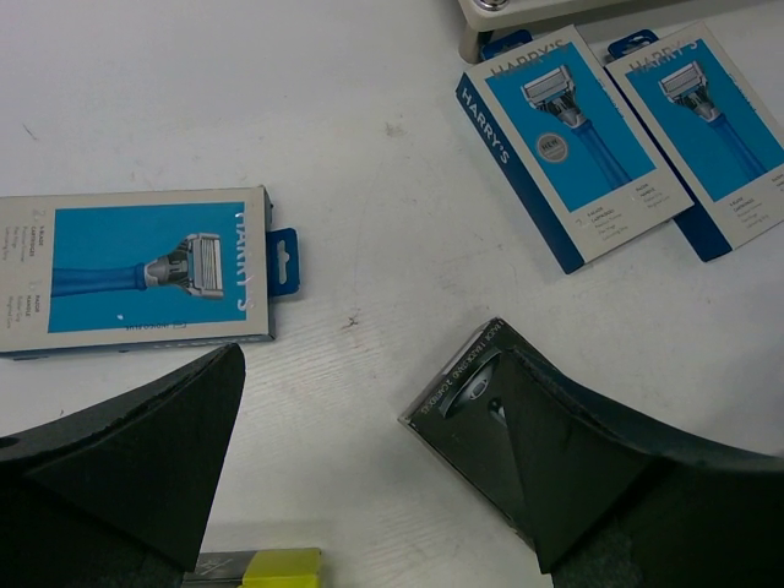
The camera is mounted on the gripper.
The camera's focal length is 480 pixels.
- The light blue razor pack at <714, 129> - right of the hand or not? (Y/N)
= Y
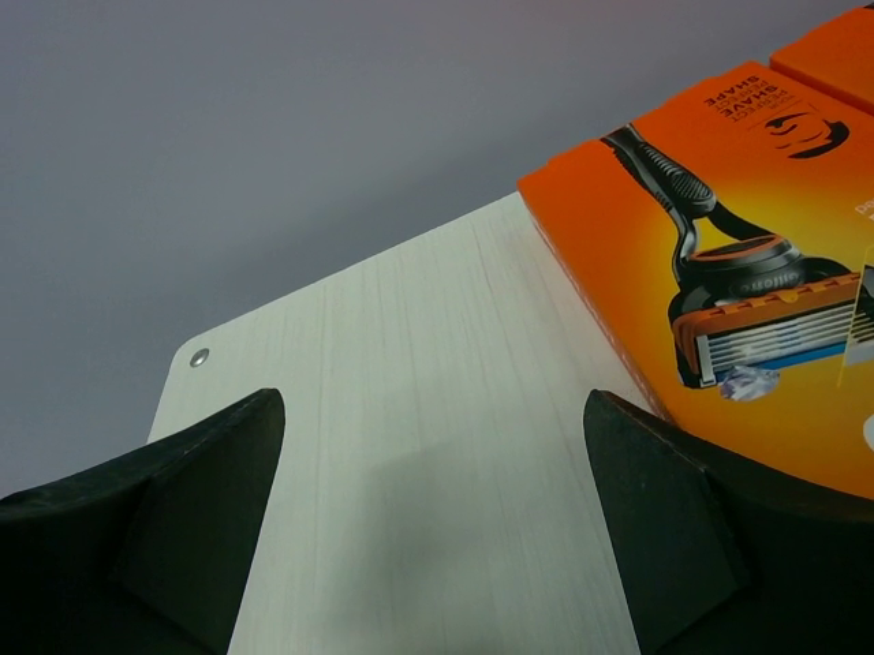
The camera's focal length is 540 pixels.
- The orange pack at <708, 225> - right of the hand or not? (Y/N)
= Y
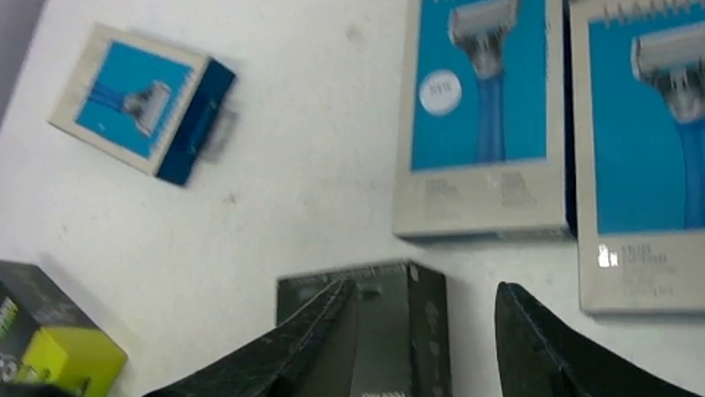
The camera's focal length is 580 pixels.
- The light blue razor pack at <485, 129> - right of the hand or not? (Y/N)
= Y
